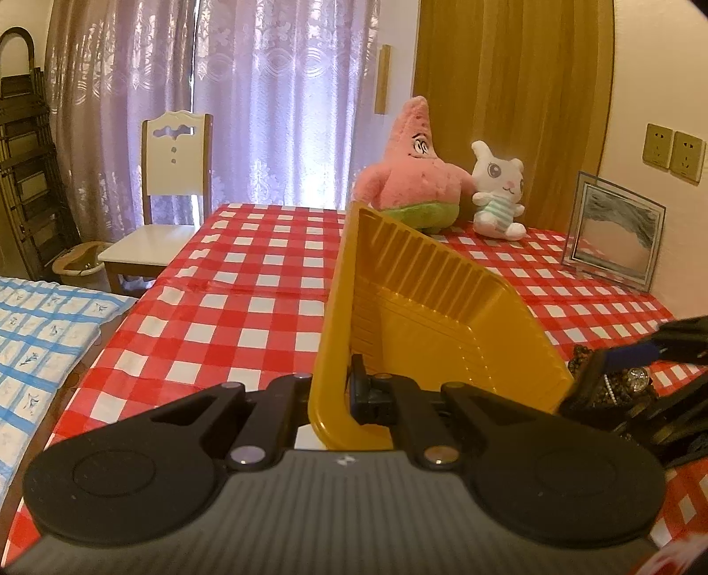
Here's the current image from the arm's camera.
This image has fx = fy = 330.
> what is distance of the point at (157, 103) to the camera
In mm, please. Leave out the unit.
1201
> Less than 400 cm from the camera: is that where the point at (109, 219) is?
Yes
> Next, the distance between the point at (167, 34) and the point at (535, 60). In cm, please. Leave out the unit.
149.9
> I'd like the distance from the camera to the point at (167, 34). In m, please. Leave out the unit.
1.035
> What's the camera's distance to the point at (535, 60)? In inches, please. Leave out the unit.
19.4
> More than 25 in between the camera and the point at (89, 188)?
Yes
